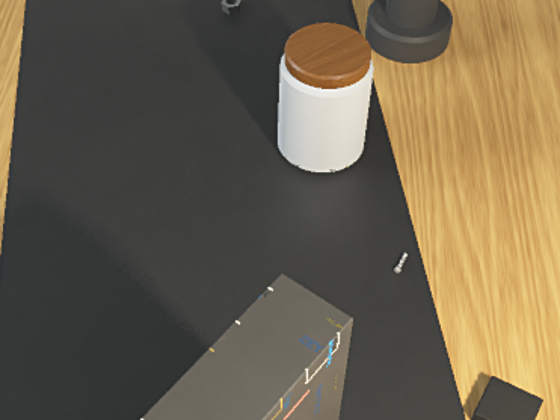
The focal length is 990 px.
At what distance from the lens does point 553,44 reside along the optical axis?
106.3 cm

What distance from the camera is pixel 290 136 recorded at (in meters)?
0.907

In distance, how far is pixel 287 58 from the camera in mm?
856

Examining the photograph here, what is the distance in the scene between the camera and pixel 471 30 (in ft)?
3.527

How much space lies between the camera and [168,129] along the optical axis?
96.4cm

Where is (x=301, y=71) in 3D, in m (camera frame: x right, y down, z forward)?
(0.018, -0.118, 0.846)

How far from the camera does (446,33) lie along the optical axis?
1.023 meters

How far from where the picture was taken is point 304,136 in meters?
0.894

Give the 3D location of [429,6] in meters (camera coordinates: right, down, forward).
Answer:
(0.151, -0.206, 1.004)

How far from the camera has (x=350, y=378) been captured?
78.9cm

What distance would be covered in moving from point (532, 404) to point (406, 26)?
1.388 feet

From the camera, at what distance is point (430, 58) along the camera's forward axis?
1033 millimetres

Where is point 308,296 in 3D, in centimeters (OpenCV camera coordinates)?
(1.7, 5.2, 59.9)
